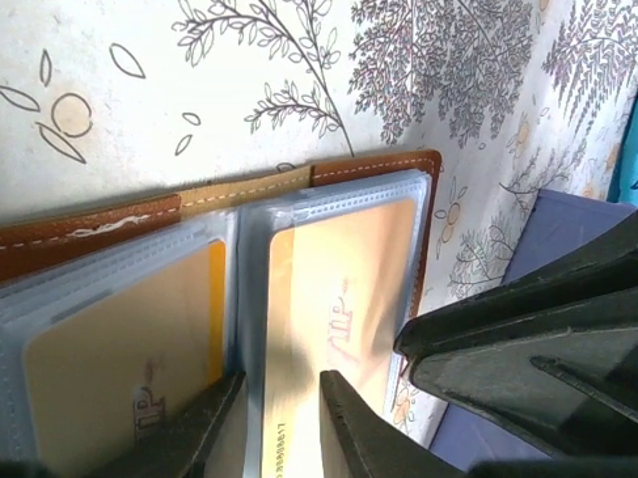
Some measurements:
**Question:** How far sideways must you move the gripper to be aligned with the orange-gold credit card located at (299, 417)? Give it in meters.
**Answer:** right 0.005

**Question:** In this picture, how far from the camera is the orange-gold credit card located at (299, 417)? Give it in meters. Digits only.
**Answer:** 0.169

